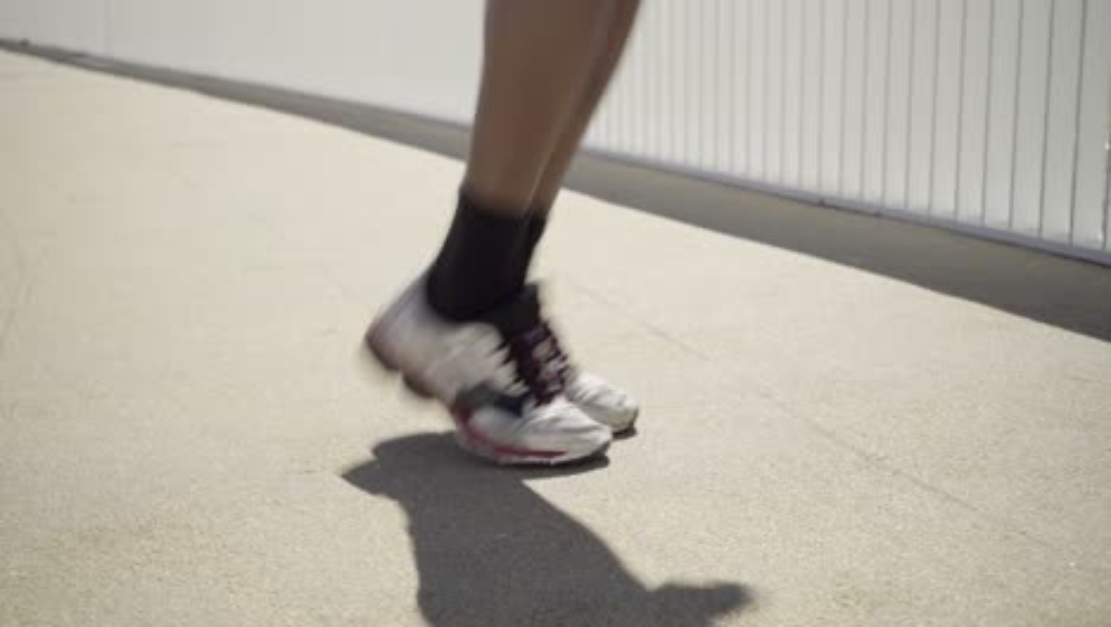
What would you say the width of the black ankle sock at (x=478, y=262) is?
A: 0.2 feet
B: 0.3 feet
C: 0.1 feet
B
What is the maximum extent of the white sneaker at (x=487, y=378)?
A: 0.8 feet
B: 0.5 feet
A
I want to know how far the black ankle sock at (x=478, y=262) is from the camera.
A: 1.5 feet
B: 2.4 feet
C: 6.7 feet
D: 4.0 feet
C
Find the distance between the shoe sole at (x=464, y=419) and the camera.
A: 4.5 feet
B: 6.8 feet
C: 10.3 feet
D: 3.0 feet
B
How much distance separates the camera from the white sneaker at (x=487, y=378)?
A: 0.8 feet
B: 3.3 feet
C: 1.6 feet
D: 6.8 feet
D
